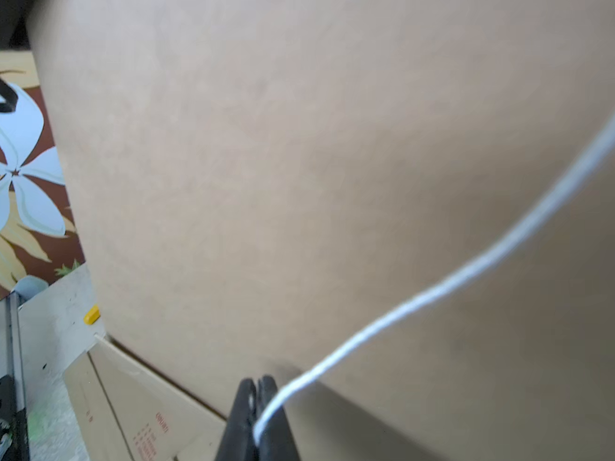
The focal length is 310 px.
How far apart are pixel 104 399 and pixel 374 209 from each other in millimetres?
447

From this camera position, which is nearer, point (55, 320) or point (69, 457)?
point (69, 457)

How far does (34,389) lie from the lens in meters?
0.389

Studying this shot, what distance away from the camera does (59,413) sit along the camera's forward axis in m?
0.363

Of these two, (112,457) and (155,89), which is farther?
(112,457)

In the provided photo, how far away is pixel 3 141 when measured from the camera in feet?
1.438

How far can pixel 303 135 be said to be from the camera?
0.066 m

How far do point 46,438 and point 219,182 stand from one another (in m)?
0.465

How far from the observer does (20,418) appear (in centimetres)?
36.1

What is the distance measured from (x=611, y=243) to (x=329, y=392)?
76 mm

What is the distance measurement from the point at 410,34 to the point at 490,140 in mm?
20

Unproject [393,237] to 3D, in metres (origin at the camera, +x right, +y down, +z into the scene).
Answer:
(0.017, 0.001, 0.069)

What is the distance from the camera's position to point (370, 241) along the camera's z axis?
0.235ft

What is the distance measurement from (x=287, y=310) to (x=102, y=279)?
0.103m

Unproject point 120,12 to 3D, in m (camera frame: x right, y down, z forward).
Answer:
(-0.046, -0.050, 0.068)

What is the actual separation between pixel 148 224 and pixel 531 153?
0.102 m

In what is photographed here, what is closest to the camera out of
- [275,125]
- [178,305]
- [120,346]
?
[275,125]

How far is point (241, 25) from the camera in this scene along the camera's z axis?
0.060 metres

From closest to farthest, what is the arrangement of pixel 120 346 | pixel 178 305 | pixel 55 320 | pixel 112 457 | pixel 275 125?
pixel 275 125
pixel 178 305
pixel 120 346
pixel 112 457
pixel 55 320

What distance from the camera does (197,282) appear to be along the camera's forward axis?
0.106m

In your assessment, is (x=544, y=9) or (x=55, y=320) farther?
(x=55, y=320)

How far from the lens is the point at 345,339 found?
0.291 feet

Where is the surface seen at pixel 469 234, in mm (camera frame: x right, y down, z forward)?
(29, 1, 63)
